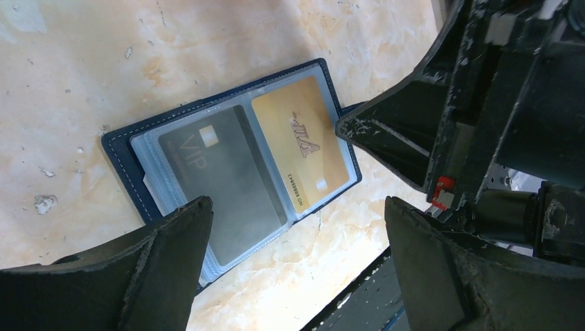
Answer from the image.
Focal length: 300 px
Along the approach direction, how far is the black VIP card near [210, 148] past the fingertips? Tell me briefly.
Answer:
Approx. 3.7 cm.
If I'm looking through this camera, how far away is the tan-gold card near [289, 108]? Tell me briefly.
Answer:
Close to 20.3 cm.
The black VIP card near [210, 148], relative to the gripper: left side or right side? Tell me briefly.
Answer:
Left for the black VIP card near [210, 148].
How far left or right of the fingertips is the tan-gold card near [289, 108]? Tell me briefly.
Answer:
0.6 cm left, more or less.
